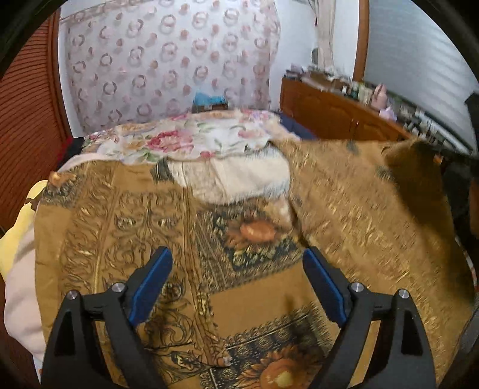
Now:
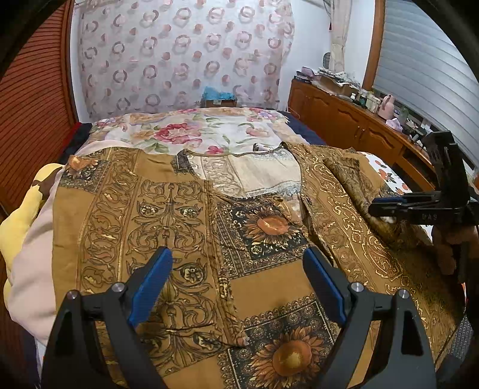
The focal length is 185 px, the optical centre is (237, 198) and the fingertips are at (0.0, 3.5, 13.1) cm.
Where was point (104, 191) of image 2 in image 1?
[81, 206]
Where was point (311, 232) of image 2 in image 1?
[301, 236]
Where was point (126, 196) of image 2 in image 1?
[104, 210]
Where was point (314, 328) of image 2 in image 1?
[307, 345]
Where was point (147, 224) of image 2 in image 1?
[124, 238]
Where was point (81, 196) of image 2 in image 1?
[59, 213]
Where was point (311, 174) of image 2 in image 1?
[301, 171]
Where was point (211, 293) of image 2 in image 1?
[189, 310]
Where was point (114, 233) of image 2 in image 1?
[91, 249]
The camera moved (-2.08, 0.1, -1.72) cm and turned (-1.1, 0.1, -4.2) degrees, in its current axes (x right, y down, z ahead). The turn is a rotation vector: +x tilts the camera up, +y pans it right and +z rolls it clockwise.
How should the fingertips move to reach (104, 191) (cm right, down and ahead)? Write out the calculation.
Match in image 1: (81, 206)
Lens distortion: too large to triangulate
Depth ≈ 15.5 cm
Right of the camera ≈ -13.8 cm
Down from the camera ≈ -0.7 cm
Offset = (right, down, depth) - fingertips = (-13.8, -0.7, 15.5) - (0.0, 3.5, 13.1) = (-13.8, -4.2, 2.4) cm
Between the fingers? no
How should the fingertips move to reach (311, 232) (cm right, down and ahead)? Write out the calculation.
Match in image 1: (301, 236)
Lens distortion: too large to triangulate
Depth ≈ 18.0 cm
Right of the camera ≈ 7.7 cm
Down from the camera ≈ 3.5 cm
Offset = (right, down, depth) - fingertips = (7.7, 3.5, 18.0) - (0.0, 3.5, 13.1) = (7.7, 0.0, 4.9) cm
Between the fingers? no
